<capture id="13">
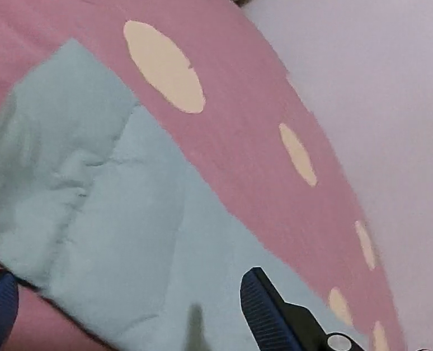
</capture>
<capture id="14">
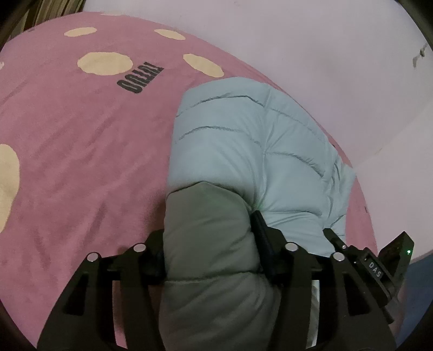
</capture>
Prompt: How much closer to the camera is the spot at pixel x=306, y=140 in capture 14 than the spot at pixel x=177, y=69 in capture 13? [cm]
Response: 14.6 cm.

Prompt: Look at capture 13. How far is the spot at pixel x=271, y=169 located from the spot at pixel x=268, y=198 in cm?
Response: Approx. 5.6 cm.

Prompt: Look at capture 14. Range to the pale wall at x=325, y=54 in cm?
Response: Approx. 43.6 cm.

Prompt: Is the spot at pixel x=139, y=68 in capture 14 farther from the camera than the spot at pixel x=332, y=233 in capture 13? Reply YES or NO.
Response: NO.

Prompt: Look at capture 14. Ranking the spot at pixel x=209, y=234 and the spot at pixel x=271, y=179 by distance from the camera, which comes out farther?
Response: The spot at pixel x=271, y=179.

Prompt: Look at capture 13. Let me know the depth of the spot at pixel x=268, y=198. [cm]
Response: Approx. 34.1 cm.

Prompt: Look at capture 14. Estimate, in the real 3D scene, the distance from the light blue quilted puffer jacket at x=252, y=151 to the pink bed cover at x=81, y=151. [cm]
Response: Approx. 15.1 cm.

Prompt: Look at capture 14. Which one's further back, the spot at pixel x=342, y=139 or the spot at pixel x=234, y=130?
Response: The spot at pixel x=342, y=139.

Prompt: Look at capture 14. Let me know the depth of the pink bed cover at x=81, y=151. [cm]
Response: Approx. 11.7 cm.

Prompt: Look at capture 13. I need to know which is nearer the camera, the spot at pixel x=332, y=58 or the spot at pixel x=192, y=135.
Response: The spot at pixel x=192, y=135.

